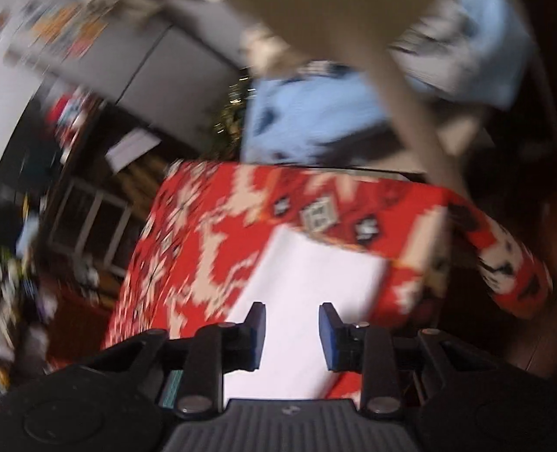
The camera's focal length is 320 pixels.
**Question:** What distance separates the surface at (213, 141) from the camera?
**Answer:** 63.9 in from the camera.

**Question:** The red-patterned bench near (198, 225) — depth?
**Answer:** The depth is 16.7 in.

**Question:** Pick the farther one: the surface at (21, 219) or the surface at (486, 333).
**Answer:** I think the surface at (21, 219).

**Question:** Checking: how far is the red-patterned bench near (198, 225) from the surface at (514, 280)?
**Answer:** Around 15.1 in, point to point.

